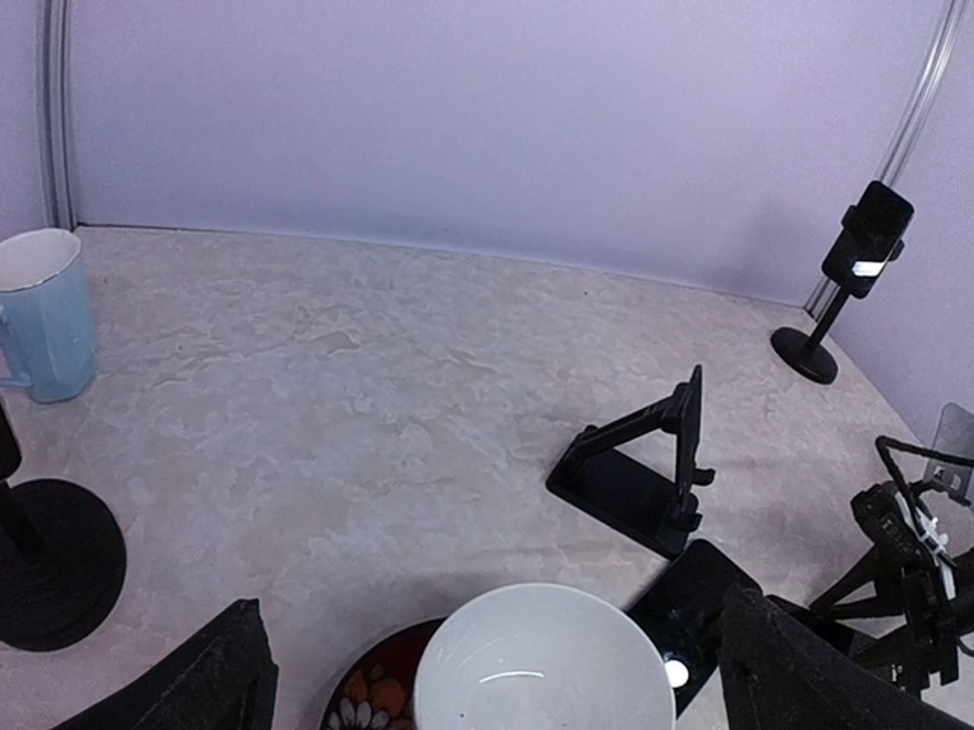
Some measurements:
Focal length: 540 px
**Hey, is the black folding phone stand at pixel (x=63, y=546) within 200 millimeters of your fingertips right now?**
Nope.

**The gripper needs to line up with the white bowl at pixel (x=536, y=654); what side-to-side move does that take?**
That's 23 millimeters right.

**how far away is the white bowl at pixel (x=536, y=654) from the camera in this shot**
Around 240 millimeters.

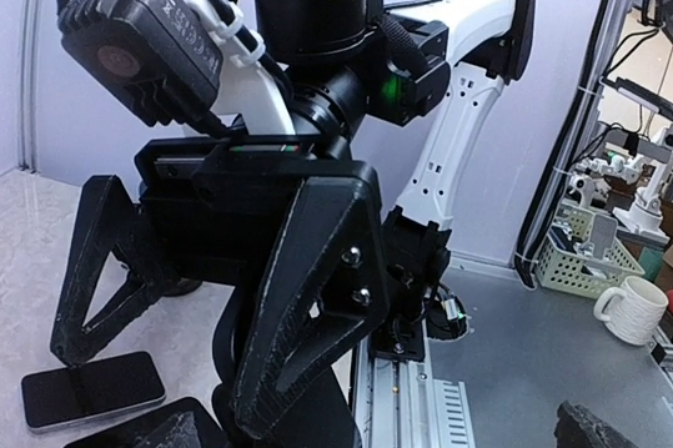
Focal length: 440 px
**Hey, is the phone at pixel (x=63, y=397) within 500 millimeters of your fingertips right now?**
Yep.

